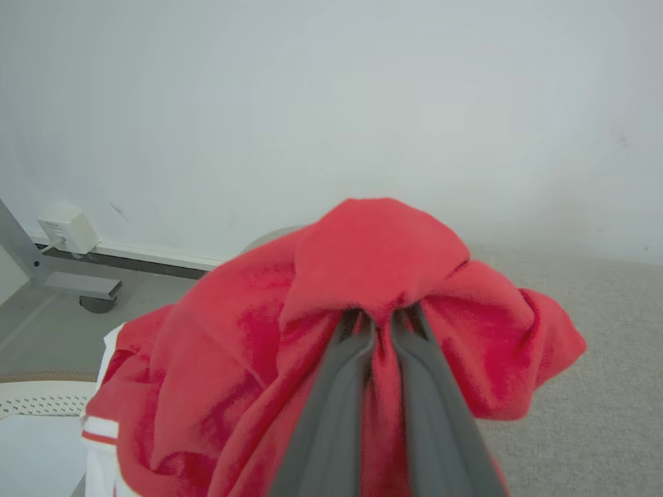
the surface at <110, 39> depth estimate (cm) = 49.0
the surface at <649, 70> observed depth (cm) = 34.1
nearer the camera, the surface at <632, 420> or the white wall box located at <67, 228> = surface at <632, 420>
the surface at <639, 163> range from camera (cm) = 41.0
